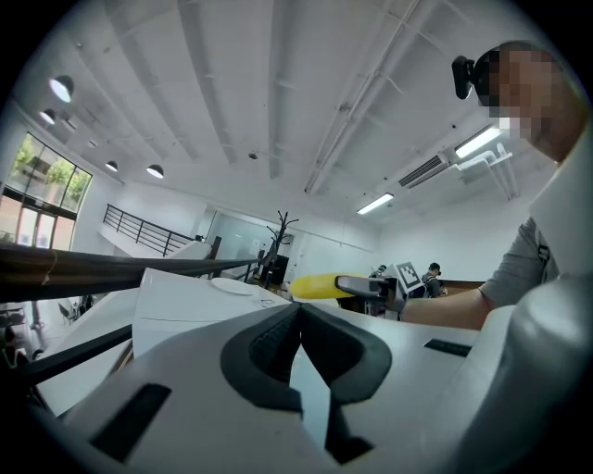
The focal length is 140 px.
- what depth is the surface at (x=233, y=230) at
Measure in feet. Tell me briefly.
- It's 16.6 feet away.
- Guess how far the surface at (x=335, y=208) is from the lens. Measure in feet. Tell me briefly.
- The camera is 14.6 feet from the surface at (x=335, y=208).
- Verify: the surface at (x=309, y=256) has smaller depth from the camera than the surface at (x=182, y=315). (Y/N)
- N
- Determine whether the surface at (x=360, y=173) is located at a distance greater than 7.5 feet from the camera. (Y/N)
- Y
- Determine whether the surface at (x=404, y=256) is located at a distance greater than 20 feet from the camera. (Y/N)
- N
